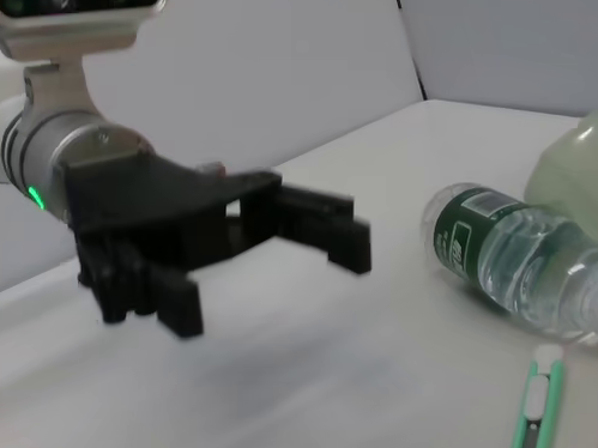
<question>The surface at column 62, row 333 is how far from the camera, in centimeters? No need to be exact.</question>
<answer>Estimated at 63 cm.</answer>
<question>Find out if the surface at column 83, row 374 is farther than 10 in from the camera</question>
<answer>Yep.</answer>
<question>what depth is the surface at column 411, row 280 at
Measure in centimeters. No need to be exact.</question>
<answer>51 cm or so.</answer>
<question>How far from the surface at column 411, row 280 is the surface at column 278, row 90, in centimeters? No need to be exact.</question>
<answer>My estimate is 42 cm.</answer>
